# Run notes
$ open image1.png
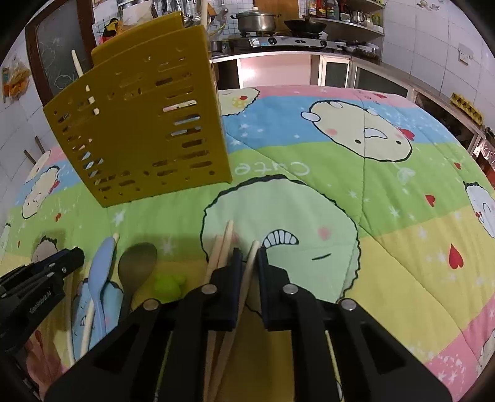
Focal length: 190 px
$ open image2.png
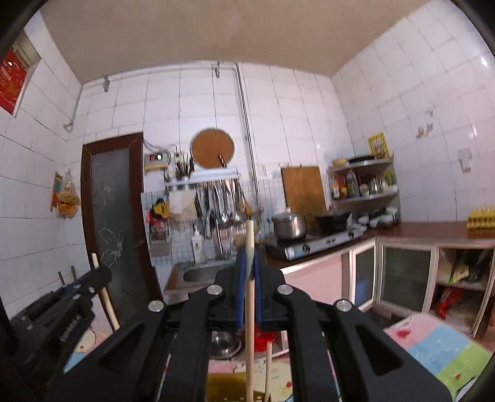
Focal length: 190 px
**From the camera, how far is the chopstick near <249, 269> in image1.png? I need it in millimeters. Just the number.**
112

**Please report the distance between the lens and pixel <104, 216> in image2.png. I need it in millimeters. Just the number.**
1264

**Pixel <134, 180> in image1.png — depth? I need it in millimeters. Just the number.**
149

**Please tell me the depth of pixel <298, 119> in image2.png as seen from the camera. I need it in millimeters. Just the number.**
1807

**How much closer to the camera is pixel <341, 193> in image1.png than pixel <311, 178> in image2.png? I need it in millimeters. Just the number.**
1609

